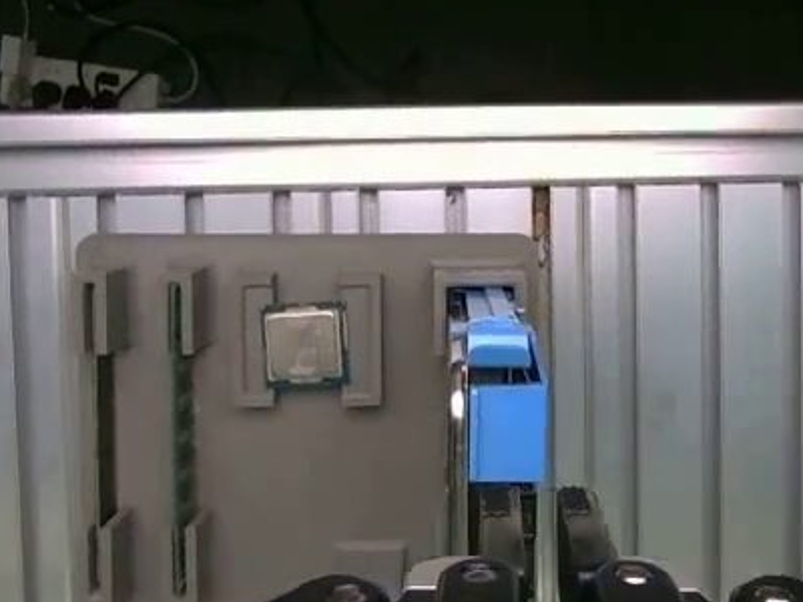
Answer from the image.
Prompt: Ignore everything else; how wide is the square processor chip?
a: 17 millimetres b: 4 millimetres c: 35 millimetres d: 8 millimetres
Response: c

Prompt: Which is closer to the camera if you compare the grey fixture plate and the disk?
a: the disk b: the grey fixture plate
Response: a

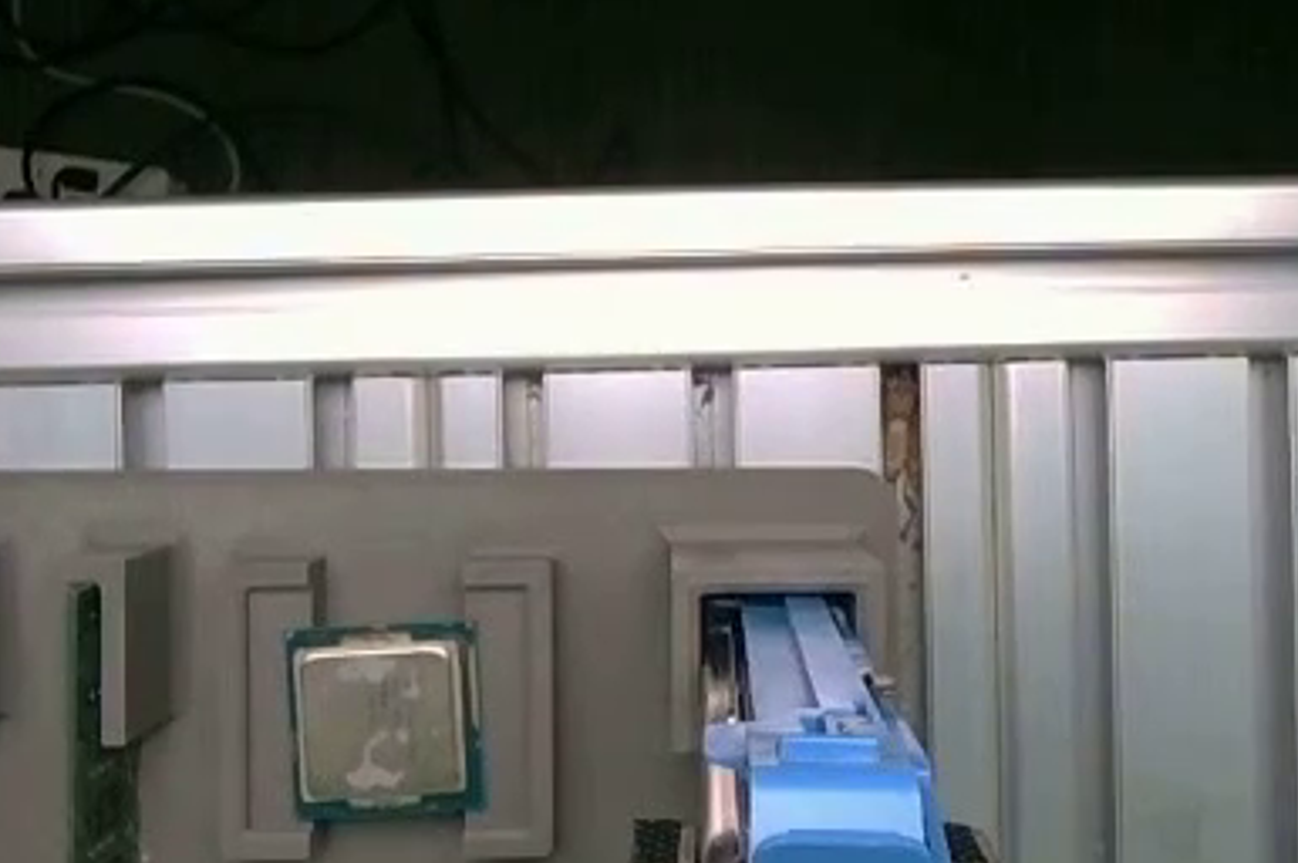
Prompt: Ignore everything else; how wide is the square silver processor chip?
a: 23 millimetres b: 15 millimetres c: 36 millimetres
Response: c

